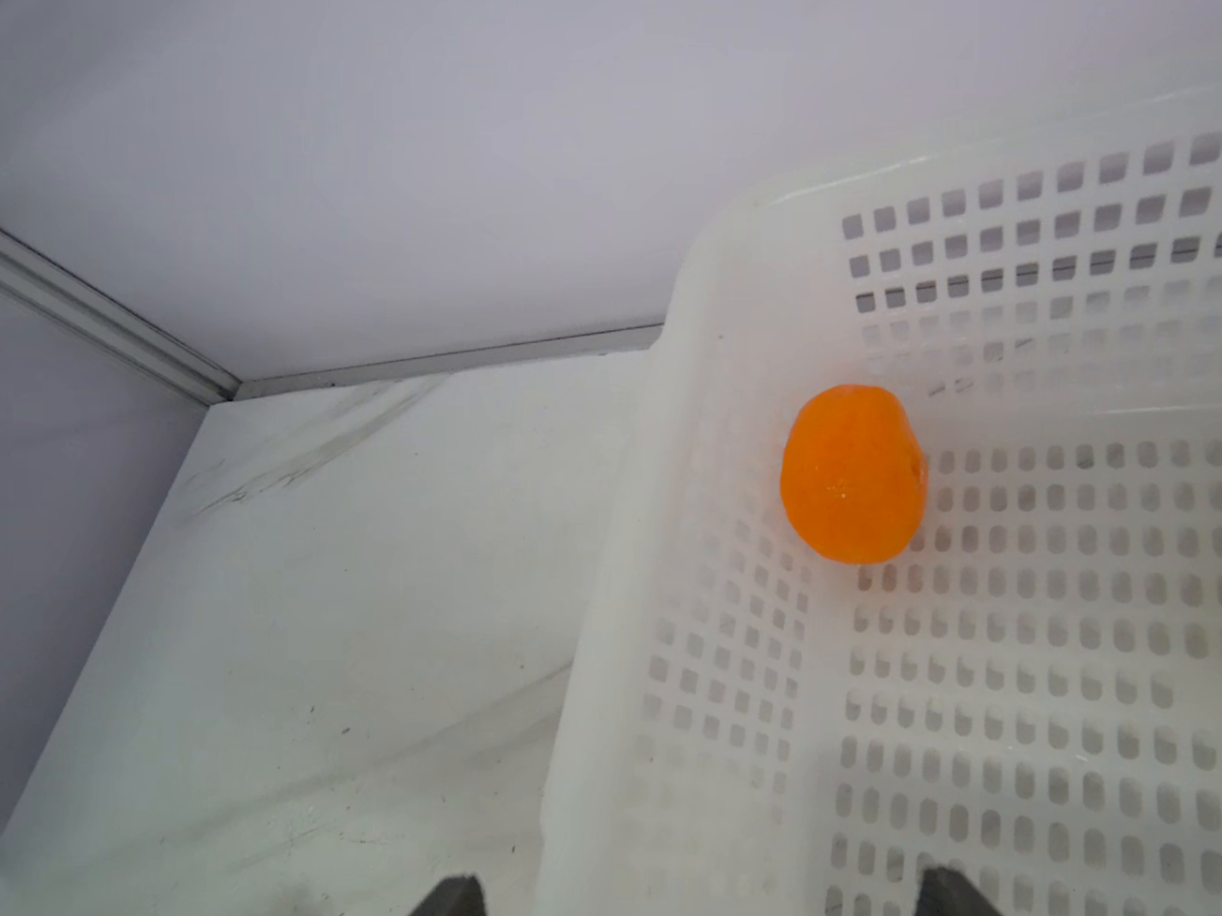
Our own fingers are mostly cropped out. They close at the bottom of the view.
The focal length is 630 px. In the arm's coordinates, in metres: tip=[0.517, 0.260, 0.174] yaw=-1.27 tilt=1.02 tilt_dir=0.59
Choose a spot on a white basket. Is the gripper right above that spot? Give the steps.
White basket: at (1169, 298)
Spot straight below the gripper: (872, 901)
Offset right in the image: about 0.124 m
Offset up in the image: about 0.157 m
Image right, in the arm's axes = (cos(yaw), sin(yaw)) = (cos(-1.27), sin(-1.27)) = (0.296, -0.955)
Image up, in the arm's axes = (-sin(yaw), cos(yaw)) = (0.955, 0.296)
Move = offset right * image right + offset up * image up = 0.124 * (0.296, -0.955) + 0.157 * (0.955, 0.296) = (0.187, -0.072) m
Target = tip + move = (0.517, 0.260) + (0.187, -0.072) = (0.704, 0.188) m
Distance to move = sqrt(0.187^2 + (-0.072)^2) = 0.200 m
Lined up (within 0.02 m)? 0.200 >= 0.02, so no
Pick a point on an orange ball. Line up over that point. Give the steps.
Orange ball: at (856, 466)
Spot straight below the gripper: (872, 901)
Offset right in the image: about 0.022 m, ignoring height (the point only appears left of the landing spot because of the viewpoint)
Offset up in the image: about 0.120 m
Image right, in the arm's axes = (cos(yaw), sin(yaw)) = (cos(-1.27), sin(-1.27)) = (0.296, -0.955)
Image up, in the arm's axes = (-sin(yaw), cos(yaw)) = (0.955, 0.296)
Move = offset right * image right + offset up * image up = 0.022 * (0.296, -0.955) + 0.120 * (0.955, 0.296) = (0.121, 0.015) m
Target = tip + move = (0.517, 0.260) + (0.121, 0.015) = (0.638, 0.275) m
Distance to move = sqrt(0.121^2 + 0.015^2) = 0.122 m
Lined up before moving (within 0.02 m)? 0.122 >= 0.02, so no
